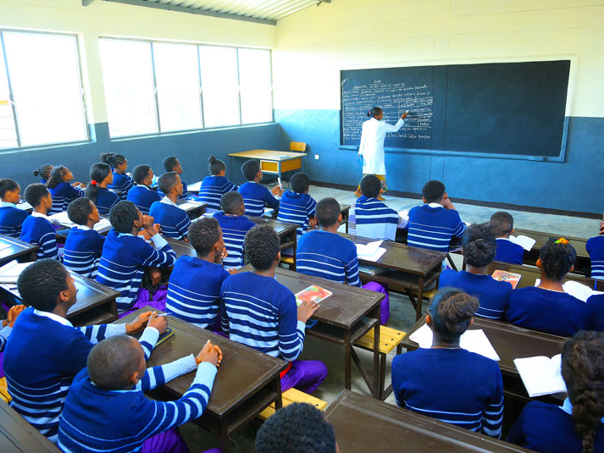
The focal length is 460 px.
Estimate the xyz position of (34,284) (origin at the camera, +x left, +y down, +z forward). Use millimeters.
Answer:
(1047, 229, 1845)

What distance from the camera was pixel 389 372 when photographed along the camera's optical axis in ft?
10.0

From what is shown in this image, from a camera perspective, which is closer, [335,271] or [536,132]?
[335,271]

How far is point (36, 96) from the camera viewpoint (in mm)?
6102

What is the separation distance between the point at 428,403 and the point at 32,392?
145 centimetres

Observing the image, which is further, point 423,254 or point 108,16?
point 108,16

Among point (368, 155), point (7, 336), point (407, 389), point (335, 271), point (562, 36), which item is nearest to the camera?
point (407, 389)

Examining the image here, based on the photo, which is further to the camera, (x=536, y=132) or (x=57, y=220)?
(x=536, y=132)

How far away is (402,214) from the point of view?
14.5 feet

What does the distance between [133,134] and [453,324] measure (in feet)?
21.9

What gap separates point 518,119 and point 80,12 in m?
6.16

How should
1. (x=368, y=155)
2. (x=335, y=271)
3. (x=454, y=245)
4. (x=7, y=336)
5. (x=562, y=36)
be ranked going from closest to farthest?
(x=7, y=336) < (x=335, y=271) < (x=454, y=245) < (x=562, y=36) < (x=368, y=155)

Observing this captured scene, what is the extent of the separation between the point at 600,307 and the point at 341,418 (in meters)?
1.46

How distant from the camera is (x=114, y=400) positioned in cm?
147

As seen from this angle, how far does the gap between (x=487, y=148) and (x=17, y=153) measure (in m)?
6.45

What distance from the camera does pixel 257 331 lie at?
2170mm

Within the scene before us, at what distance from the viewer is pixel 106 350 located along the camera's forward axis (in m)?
1.47

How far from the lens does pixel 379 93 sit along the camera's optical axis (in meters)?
7.82

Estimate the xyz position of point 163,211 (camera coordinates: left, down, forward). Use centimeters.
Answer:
(118, -13, 400)

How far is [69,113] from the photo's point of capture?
21.2 feet

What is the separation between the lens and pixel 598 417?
1.31 meters

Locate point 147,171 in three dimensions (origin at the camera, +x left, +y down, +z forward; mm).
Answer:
(1628, -582, 4952)

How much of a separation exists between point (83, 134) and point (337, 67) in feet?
14.2
